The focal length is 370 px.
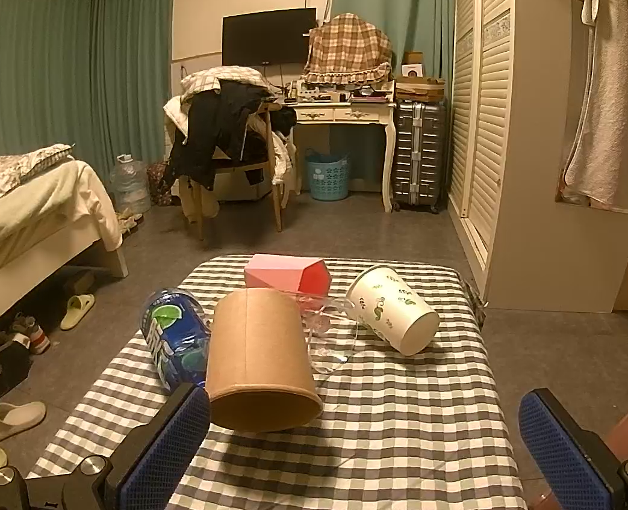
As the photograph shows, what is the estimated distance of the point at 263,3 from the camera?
2.377 metres

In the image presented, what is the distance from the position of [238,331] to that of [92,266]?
5.962 feet

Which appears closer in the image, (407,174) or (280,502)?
(280,502)

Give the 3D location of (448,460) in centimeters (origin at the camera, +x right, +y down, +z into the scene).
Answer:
(9.8, 15.6, 23.5)

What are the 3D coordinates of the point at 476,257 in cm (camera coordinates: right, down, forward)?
(69.2, 0.3, 148.4)

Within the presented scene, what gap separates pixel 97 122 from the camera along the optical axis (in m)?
3.112

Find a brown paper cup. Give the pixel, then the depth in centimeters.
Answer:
[262,358], 23.8 centimeters

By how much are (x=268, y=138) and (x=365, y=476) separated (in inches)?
72.79

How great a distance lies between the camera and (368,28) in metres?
2.237

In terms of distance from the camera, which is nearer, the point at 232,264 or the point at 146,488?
the point at 146,488

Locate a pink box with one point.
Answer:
(287, 272)

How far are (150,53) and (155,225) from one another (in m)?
1.727

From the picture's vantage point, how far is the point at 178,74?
2.790 metres

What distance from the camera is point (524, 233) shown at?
1150mm

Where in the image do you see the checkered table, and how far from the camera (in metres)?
[355,509], 0.207 metres

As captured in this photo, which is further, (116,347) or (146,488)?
(116,347)

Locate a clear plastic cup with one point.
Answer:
(328, 331)

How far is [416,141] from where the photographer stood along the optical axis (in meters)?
2.161

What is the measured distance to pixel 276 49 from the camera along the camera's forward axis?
2467 mm

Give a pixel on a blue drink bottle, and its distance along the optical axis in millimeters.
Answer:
(174, 334), 301 millimeters

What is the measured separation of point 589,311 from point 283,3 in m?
2.801

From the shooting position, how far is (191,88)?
5.119 feet
